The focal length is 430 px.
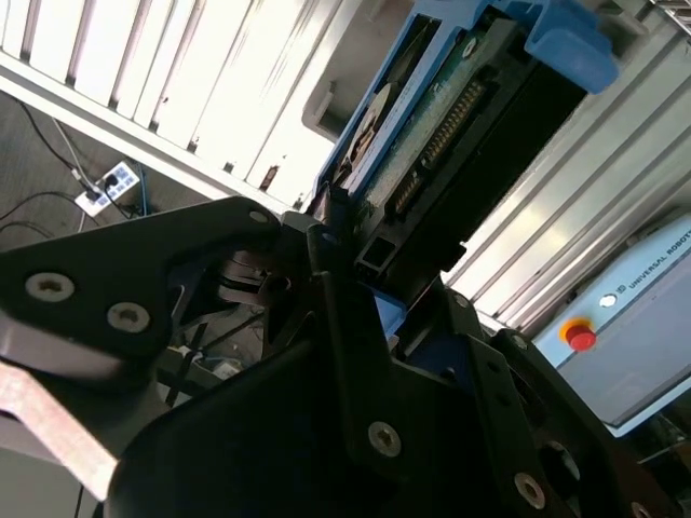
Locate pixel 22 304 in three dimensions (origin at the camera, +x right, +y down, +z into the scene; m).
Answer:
(-0.047, 0.007, 0.061)

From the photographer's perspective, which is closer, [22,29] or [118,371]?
[118,371]

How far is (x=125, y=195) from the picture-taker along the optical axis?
4.418 feet

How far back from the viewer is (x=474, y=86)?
0.321ft

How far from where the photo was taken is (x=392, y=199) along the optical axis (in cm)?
11.4

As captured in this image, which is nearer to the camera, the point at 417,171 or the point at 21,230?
the point at 417,171

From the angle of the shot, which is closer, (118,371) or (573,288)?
(118,371)

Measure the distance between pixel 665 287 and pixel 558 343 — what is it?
127mm

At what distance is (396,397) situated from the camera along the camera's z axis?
7.4cm

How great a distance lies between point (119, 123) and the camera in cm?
41.3

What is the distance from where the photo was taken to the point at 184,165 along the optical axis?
0.440 meters

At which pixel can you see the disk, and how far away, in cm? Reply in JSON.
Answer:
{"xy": [454, 108], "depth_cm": 10.1}

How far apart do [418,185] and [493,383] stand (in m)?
0.050

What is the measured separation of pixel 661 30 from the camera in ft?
1.190

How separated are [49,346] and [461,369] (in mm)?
78

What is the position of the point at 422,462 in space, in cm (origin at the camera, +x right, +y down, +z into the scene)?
(1.3, 3.3, 6.9)

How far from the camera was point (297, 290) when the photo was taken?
0.376ft

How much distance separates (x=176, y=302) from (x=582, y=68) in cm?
9.8
